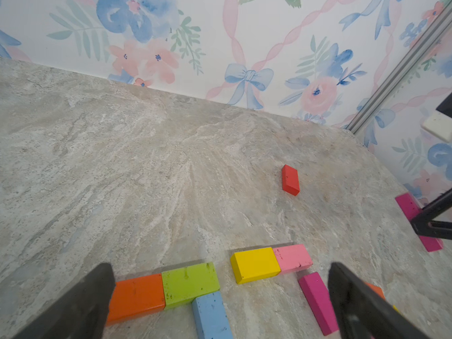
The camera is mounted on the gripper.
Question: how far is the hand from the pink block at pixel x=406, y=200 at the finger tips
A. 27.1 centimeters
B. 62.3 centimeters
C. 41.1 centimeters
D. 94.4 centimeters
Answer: A

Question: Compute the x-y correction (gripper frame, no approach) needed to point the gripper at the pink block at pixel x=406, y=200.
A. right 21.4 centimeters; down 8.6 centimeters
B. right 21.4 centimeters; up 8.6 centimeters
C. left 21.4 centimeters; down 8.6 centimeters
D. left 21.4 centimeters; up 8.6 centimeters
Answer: A

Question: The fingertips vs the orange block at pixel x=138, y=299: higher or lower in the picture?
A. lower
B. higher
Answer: B

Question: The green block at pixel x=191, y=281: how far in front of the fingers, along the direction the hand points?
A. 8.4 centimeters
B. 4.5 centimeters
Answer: A

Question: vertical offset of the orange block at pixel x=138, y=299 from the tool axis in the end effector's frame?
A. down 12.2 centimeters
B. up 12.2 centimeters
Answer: A

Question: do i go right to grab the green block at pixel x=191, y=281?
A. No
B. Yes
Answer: A

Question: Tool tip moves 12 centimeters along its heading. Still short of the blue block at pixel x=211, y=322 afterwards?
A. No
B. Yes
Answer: A

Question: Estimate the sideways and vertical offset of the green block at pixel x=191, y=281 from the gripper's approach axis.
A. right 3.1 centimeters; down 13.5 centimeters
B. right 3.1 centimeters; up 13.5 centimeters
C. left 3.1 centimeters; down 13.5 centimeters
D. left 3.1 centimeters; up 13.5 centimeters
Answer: C

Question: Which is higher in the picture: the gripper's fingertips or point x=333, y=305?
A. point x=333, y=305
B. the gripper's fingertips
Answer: B

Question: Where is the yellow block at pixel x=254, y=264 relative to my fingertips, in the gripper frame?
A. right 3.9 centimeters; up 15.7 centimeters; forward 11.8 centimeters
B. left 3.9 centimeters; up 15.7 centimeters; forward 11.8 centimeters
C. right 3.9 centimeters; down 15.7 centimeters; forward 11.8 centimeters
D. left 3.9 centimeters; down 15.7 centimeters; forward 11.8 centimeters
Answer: C

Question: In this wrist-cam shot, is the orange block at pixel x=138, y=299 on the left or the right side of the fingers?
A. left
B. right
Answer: A

